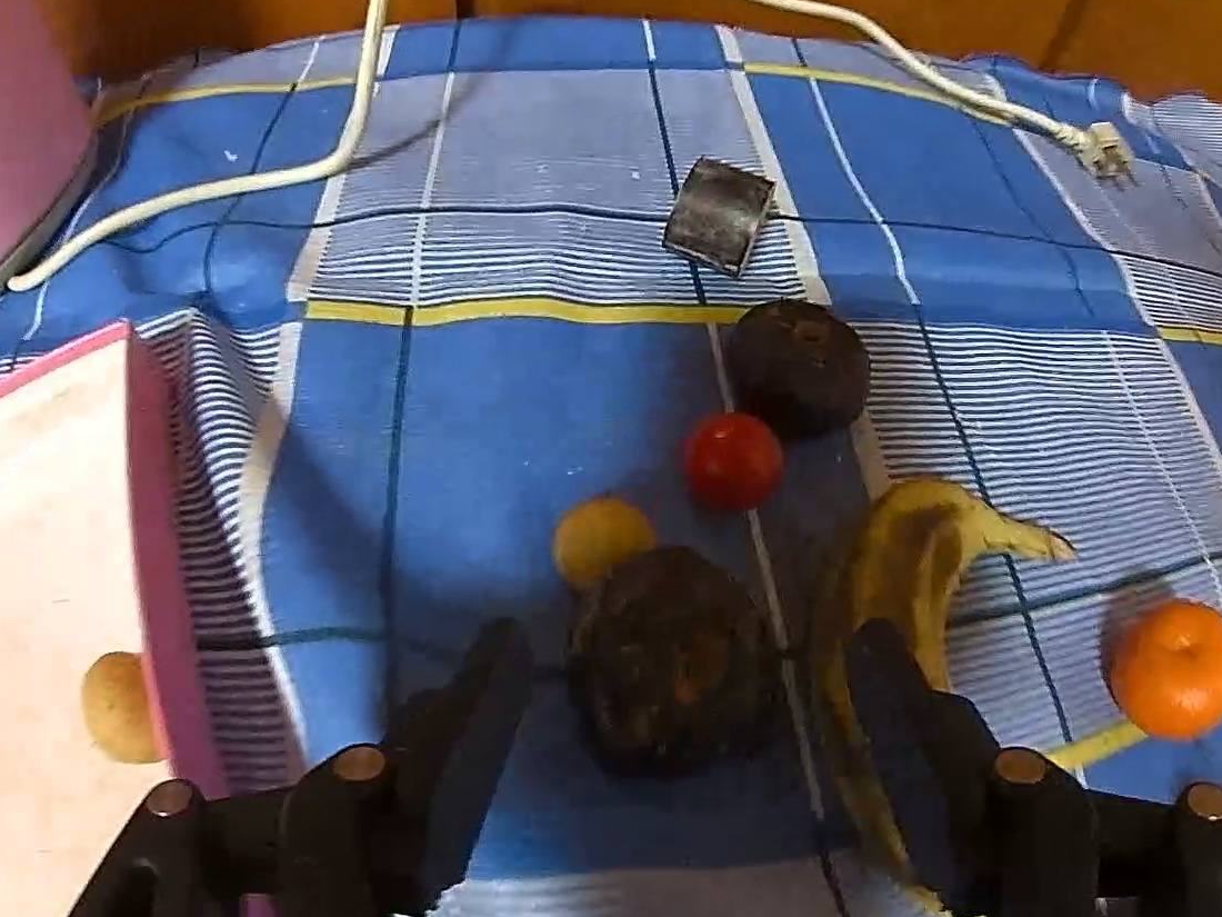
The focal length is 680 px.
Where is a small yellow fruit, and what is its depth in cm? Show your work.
Position in the image: (601, 540)
Opposite edges: (555, 563), (641, 510)
Apparent size = sqrt((641 - 555)^2 + (563 - 510)^2) = 101 px
Physical size ≈ 2.4 cm
Depth = focal length * physical size / apparent size = 680 * 2.4 / 101 = 16.2 cm
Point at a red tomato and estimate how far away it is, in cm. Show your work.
Position in the image: (732, 459)
Opposite edges: (729, 512), (737, 412)
Apparent size = sqrt((737 - 729)^2 + (512 - 412)^2) = 100 px
Physical size ≈ 2.5 cm
Depth = focal length * physical size / apparent size = 680 * 2.5 / 100 = 17.0 cm
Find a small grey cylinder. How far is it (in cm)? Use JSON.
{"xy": [718, 212], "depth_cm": 20.4}
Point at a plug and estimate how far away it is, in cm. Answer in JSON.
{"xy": [1101, 151], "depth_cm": 31.4}
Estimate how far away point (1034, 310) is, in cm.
24.8
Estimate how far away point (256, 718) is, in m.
0.128
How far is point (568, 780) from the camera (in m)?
0.136
